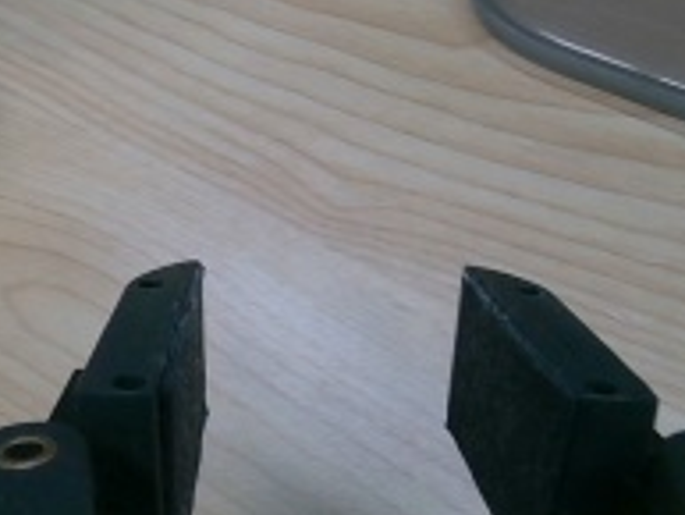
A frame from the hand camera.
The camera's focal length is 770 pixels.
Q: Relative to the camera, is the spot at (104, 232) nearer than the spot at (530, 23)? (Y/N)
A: Y
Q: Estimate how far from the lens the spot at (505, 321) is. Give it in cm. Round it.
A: about 9 cm
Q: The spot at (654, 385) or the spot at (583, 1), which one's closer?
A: the spot at (654, 385)
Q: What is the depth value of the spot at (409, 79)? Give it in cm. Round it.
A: about 20 cm
